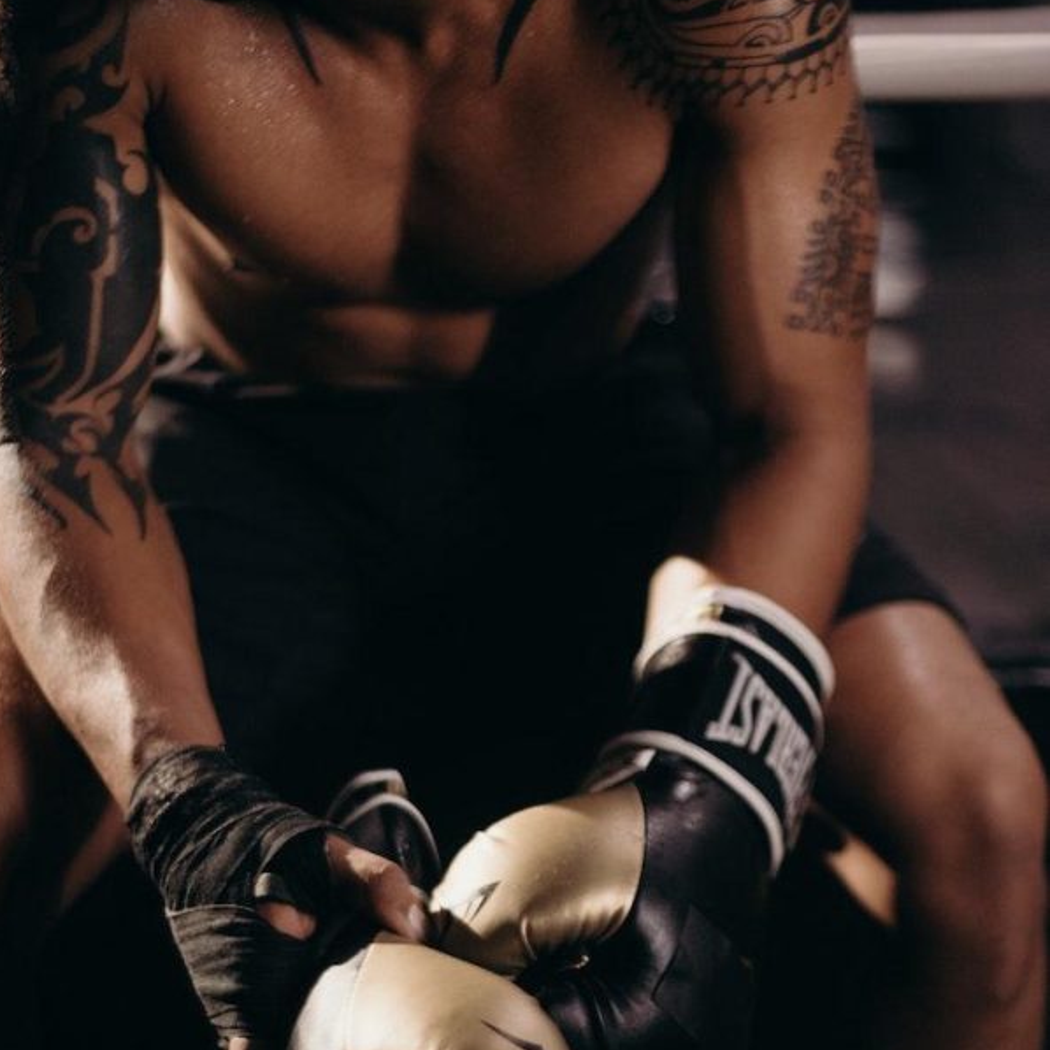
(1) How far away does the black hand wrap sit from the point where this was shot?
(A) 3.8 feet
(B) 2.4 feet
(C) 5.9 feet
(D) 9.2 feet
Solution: A
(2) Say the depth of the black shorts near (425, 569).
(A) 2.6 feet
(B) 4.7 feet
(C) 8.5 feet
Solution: B
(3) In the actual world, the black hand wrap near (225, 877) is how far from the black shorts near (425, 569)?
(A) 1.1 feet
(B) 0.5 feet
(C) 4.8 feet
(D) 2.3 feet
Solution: A
